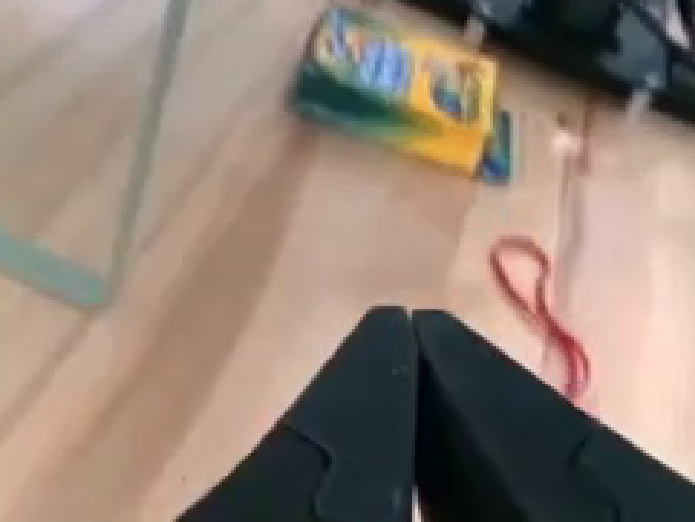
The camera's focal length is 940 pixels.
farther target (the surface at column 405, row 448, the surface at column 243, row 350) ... the surface at column 243, row 350
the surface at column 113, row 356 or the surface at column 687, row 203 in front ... the surface at column 113, row 356
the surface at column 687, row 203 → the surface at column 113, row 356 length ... 330 millimetres
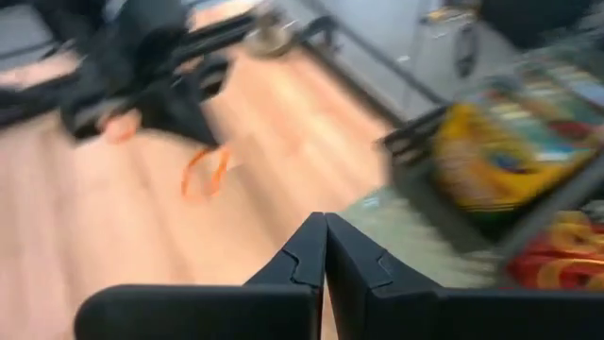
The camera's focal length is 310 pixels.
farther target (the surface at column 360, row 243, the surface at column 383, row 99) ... the surface at column 383, row 99
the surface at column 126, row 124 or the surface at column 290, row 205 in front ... the surface at column 290, row 205
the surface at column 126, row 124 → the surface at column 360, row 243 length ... 582 millimetres
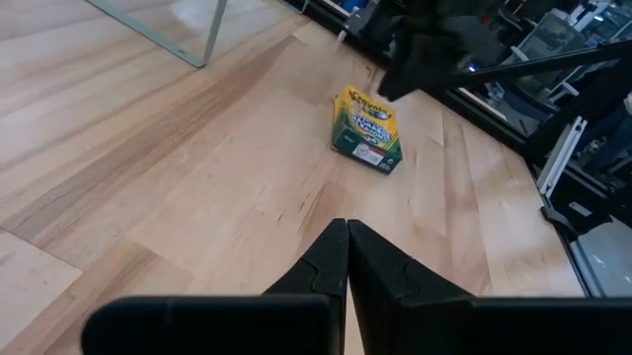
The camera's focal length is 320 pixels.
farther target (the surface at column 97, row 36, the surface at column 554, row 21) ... the surface at column 554, row 21
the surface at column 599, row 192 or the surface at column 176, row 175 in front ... the surface at column 176, row 175
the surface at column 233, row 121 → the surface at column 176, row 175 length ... 85 millimetres
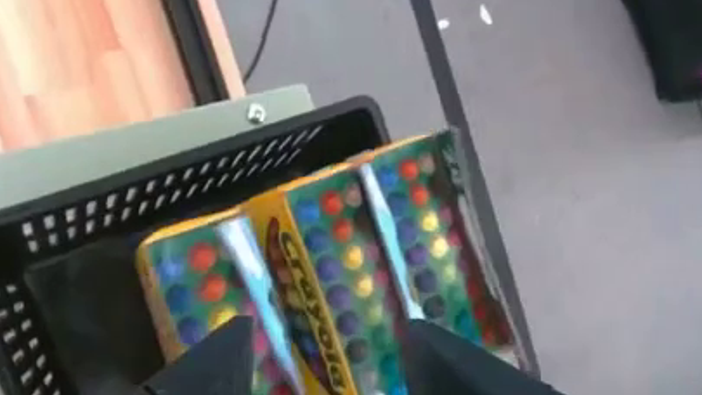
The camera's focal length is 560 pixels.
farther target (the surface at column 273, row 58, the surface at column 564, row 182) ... the surface at column 564, row 182
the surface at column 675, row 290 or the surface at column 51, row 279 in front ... the surface at column 51, row 279
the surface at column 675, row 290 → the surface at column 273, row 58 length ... 1625 millimetres
